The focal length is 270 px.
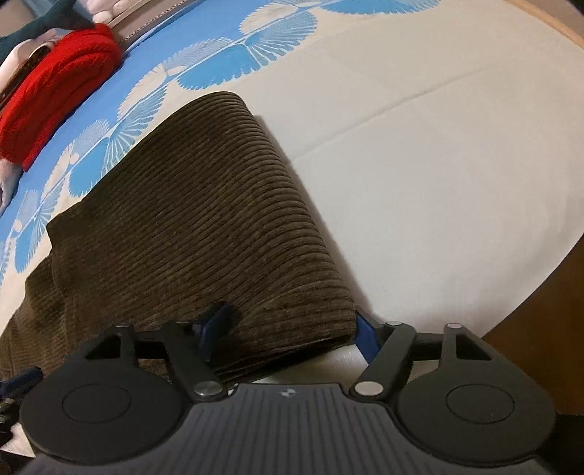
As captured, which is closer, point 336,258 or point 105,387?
point 105,387

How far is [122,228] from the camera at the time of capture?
21.7cm

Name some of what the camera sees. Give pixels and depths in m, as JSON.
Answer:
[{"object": "bed", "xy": [419, 182], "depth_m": 0.190}]

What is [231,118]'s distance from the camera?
0.207 m

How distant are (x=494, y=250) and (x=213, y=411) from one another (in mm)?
196

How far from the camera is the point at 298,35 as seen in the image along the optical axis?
32.9 cm

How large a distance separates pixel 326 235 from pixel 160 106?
368mm

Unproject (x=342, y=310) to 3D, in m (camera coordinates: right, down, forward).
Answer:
(0.026, 0.031, 0.131)

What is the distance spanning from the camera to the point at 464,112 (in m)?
0.199

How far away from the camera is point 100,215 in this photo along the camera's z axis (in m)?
0.223

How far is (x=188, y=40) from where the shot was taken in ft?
1.574

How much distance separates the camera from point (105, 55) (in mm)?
547

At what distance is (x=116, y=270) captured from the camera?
206 millimetres

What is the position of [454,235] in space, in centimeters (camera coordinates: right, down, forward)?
(11.7, -0.9, 16.8)

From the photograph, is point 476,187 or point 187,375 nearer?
point 187,375

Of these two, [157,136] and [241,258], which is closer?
[241,258]

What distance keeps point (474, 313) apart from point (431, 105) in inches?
7.68

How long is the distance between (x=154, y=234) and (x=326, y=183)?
148 millimetres
